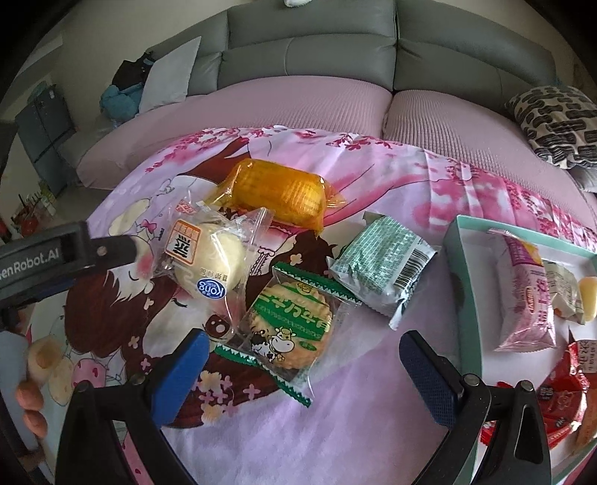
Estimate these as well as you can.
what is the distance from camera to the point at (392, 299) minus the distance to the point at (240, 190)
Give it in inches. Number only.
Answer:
-1.8
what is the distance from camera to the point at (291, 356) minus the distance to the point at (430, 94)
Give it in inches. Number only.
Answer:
-14.6
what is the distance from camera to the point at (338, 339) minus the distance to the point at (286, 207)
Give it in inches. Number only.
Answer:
-1.3
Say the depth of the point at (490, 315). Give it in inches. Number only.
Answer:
4.9
